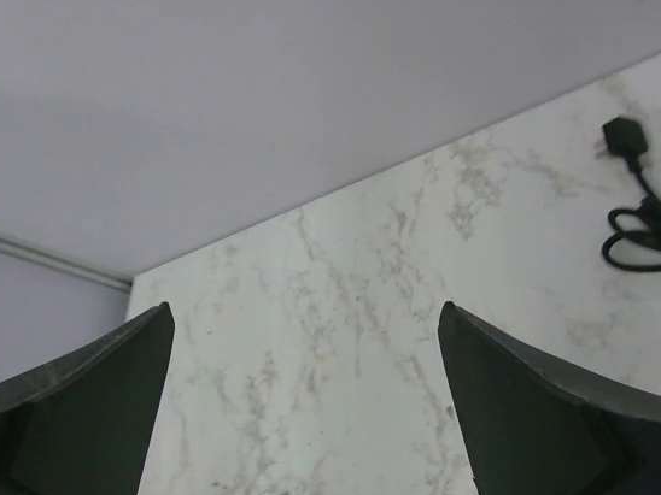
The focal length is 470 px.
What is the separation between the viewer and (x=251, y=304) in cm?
71.9

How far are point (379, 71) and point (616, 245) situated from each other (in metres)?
0.281

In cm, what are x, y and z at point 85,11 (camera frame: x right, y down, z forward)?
(-22.9, -22.1, 42.8)

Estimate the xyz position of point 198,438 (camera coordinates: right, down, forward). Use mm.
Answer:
(-196, 284, 688)

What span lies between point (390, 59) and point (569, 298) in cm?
28.8

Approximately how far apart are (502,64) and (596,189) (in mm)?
155

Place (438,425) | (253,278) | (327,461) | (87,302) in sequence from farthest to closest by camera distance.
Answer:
(87,302), (253,278), (327,461), (438,425)

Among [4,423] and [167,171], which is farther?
[167,171]

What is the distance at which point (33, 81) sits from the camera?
19.85 inches

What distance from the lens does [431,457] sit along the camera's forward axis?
0.466 m

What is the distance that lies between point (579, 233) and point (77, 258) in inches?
34.76

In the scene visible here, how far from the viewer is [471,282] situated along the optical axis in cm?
50.7

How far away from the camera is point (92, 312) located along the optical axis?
3.134ft

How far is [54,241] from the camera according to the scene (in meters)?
0.860

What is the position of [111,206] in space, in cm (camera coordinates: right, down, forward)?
(-35.3, -6.6, 74.6)

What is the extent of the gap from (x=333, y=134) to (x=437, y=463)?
1.260 ft

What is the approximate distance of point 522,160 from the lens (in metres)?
0.518

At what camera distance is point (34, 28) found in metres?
0.444

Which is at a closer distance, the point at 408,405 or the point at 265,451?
the point at 408,405

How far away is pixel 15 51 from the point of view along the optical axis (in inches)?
18.40

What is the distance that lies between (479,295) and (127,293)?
0.804 m

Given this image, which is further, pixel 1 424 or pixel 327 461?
pixel 327 461

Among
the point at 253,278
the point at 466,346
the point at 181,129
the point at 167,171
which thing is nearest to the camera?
the point at 466,346
